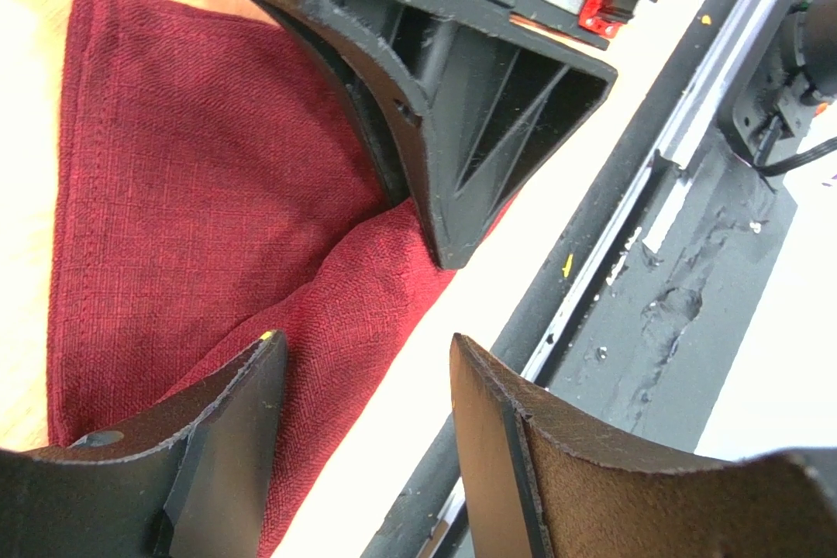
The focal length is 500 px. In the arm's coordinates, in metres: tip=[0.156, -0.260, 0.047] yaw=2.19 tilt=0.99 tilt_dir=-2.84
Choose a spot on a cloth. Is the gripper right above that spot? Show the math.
Cloth: pixel (230, 239)
Going straight down, the gripper lands at: (355, 345)
Offset right in the picture ≈ -0.034 m
Offset up in the picture ≈ 0.035 m
Picture right, in the arm's axes = (cos(yaw), sin(yaw)) = (cos(2.19), sin(2.19)) = (-0.580, 0.814)
Picture up, in the arm's axes = (-sin(yaw), cos(yaw)) = (-0.814, -0.580)
Move = offset right * picture right + offset up * picture up = -0.034 * (-0.580, 0.814) + 0.035 * (-0.814, -0.580) = (-0.009, -0.048) m
New position = tip + move = (0.156, -0.260) + (-0.009, -0.048) = (0.147, -0.308) m
Distance to move = sqrt((-0.009)^2 + (-0.048)^2) = 0.049 m
Lined up (within 0.02 m)? 0.049 >= 0.02, so no
